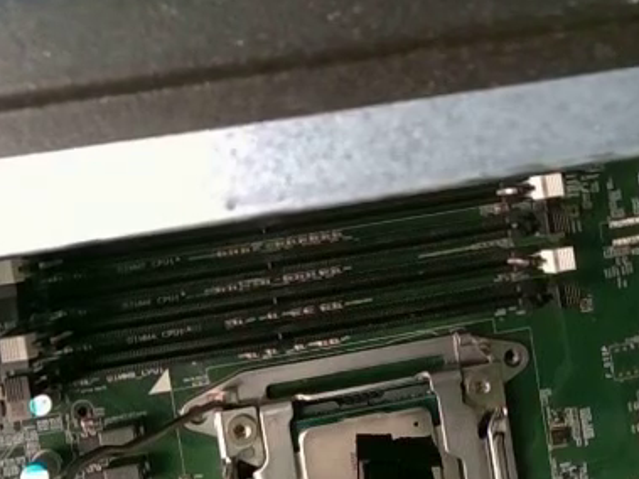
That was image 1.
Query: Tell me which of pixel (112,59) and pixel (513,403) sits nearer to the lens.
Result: Pixel (112,59)
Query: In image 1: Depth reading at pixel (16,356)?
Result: Around 7.0 inches
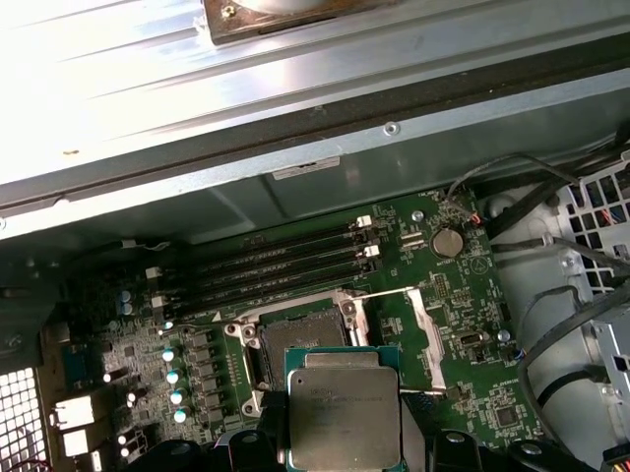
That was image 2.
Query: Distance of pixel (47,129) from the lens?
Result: Around 12.1 inches
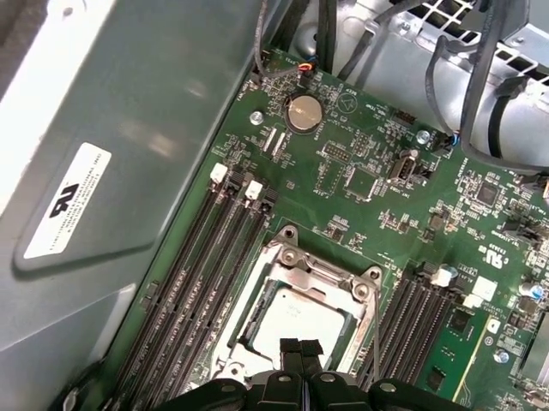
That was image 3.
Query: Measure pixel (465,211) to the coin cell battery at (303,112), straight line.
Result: Around 4.6 inches
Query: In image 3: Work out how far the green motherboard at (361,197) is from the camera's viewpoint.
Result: Around 7.9 inches
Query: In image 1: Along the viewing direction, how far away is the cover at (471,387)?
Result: Around 7.6 inches
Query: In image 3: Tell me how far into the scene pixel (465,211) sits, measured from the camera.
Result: Around 8.1 inches
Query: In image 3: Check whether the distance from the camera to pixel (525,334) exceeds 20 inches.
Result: No
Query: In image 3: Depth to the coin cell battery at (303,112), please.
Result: Around 7.7 inches
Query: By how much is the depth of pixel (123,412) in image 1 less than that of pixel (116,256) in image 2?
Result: 2.2 inches
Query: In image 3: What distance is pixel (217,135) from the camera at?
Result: Around 7.8 inches
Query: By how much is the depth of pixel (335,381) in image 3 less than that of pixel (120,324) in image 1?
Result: 3.6 inches
